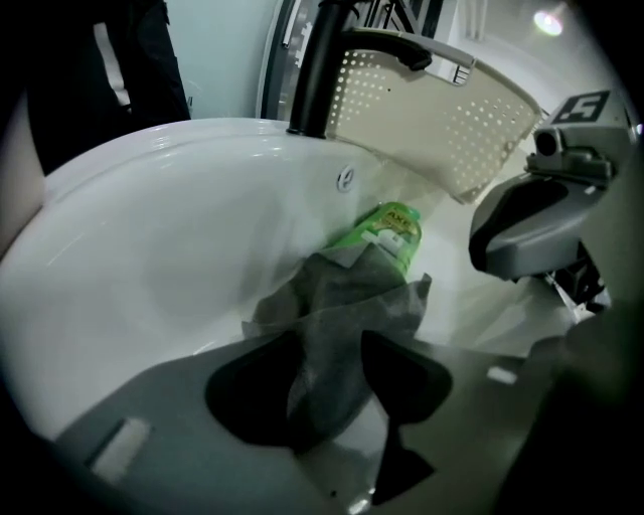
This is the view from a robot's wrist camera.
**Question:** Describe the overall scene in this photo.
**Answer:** A wrist or gripper camera looks down into a glossy white basin with a black faucet. A grey cloth and a green item lie in the basin in front of the dark gripper fingers. A perforated beige plastic piece stands behind them, and another grey robotic gripper is visible on the right.

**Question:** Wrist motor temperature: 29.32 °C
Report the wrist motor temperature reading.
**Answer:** The wrist motor temperature is 29.32 °C.

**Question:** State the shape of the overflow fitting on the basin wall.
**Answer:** Small and round

**Question:** Check whether the distance from the camera to the surface at column 239, row 240 exceeds 12 centimeters.
**Answer:** No

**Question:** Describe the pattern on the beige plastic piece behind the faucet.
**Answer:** Groups of small round holes

**Question:** Would you say the green plastic bottle @ column 391, row 232 is behind the surface at column 214, row 207, depth-wise, from the camera's view?
**Answer:** Yes

